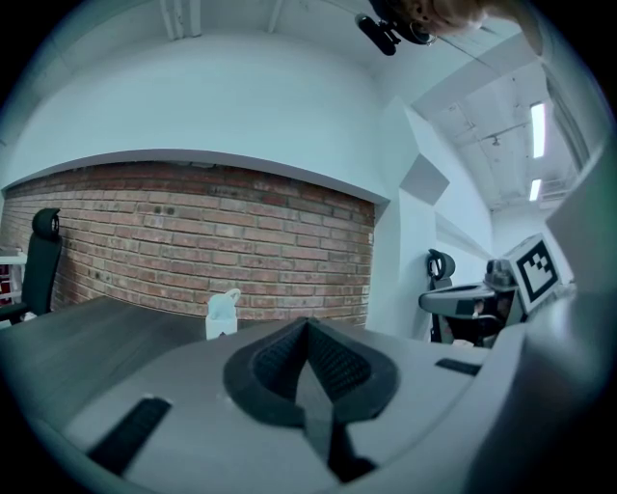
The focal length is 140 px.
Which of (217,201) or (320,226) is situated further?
(320,226)

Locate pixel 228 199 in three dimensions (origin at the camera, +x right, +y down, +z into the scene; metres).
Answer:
(-0.340, -0.209, 0.569)

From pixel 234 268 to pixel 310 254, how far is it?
0.347m

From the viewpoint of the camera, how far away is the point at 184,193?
19.65 inches

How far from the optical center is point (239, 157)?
476 mm

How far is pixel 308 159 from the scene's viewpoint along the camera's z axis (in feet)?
1.817

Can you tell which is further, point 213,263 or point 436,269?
point 436,269

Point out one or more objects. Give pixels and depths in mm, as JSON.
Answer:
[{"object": "brick wall", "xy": [194, 233], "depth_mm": 515}, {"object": "white container", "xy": [222, 314], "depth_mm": 309}]

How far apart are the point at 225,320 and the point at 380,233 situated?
822 millimetres

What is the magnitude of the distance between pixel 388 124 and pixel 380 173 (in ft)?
1.274

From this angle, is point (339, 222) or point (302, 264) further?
point (339, 222)

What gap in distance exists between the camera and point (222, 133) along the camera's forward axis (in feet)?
1.417

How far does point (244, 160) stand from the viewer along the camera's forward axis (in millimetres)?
496

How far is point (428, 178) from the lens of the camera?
0.641 metres

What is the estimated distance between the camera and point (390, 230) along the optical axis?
0.712 m

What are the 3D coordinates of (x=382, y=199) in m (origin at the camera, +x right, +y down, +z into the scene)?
(0.407, -0.264, 0.723)

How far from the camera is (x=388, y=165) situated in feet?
2.375

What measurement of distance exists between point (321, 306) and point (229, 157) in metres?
0.774
